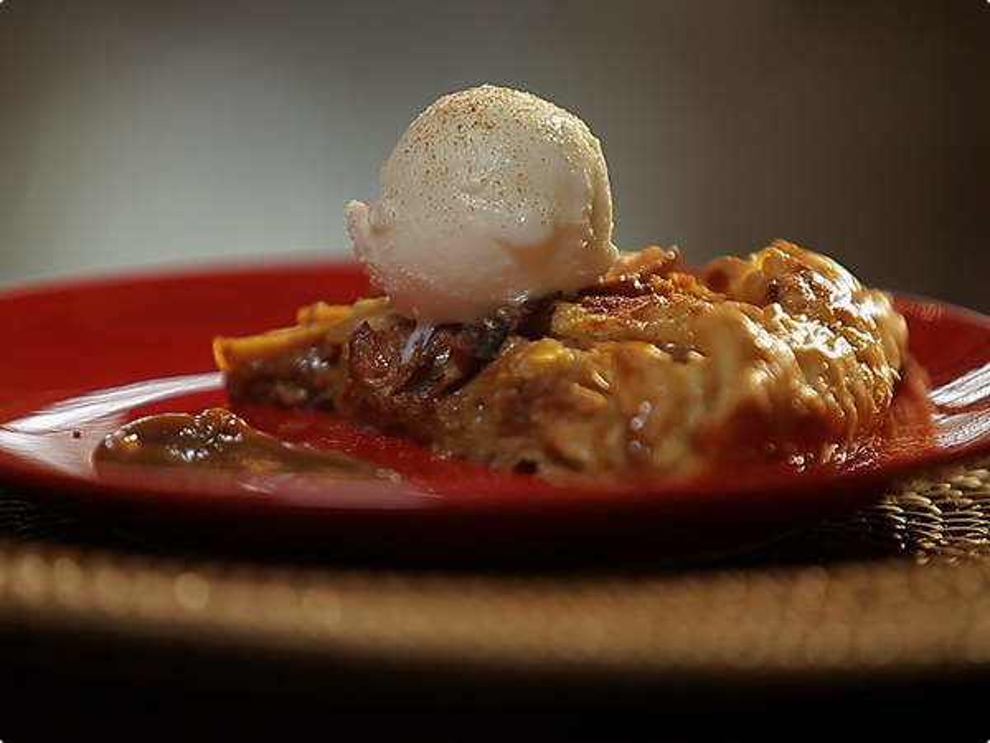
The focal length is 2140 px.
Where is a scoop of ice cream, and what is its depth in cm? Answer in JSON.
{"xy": [487, 208], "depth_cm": 42.2}
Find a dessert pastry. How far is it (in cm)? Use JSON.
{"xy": [571, 319], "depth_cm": 41.7}
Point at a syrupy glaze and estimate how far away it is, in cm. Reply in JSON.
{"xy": [220, 448], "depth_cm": 40.6}
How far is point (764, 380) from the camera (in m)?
0.387
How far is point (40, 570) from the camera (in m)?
0.339
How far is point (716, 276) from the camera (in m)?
0.446
